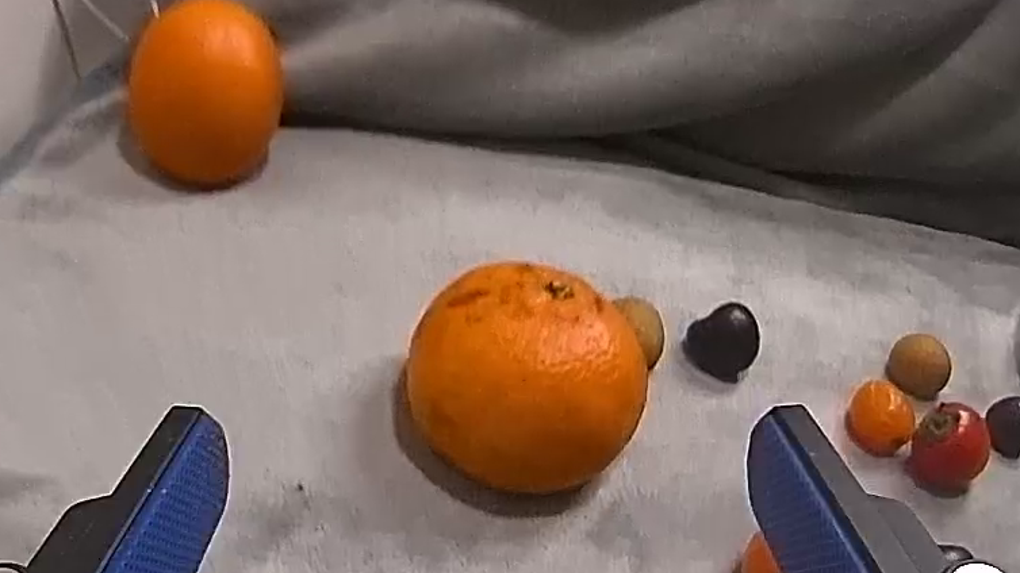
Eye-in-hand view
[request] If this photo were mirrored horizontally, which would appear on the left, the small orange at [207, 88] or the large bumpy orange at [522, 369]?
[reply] the large bumpy orange
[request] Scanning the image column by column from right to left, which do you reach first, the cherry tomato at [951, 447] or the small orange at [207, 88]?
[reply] the cherry tomato
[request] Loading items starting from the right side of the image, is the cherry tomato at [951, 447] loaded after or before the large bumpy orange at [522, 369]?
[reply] before
